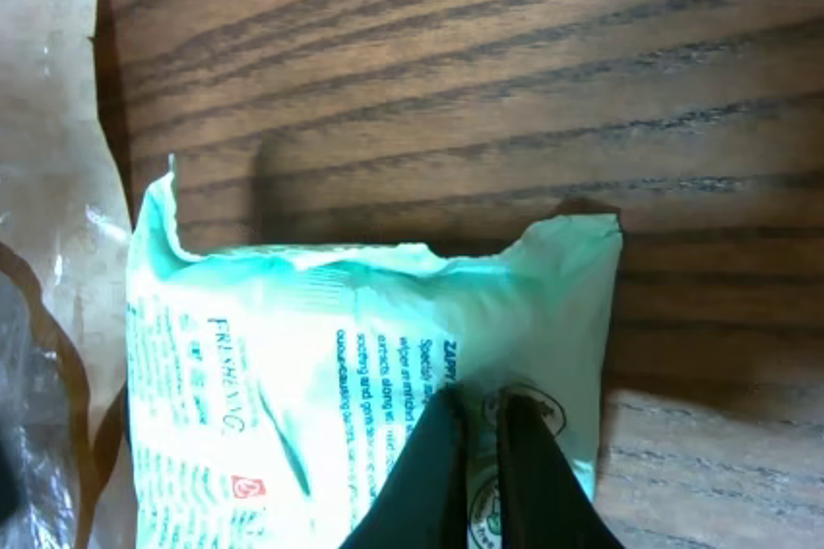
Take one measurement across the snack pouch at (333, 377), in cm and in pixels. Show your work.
Actual size ≈ 7.9 cm
Opposite edges: (128, 358), (597, 403)
Size in the image = √((597 − 128)² + (403 − 358)²) = 471 px
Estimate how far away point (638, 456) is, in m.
0.105
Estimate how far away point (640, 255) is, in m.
0.097
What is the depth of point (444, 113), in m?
0.106
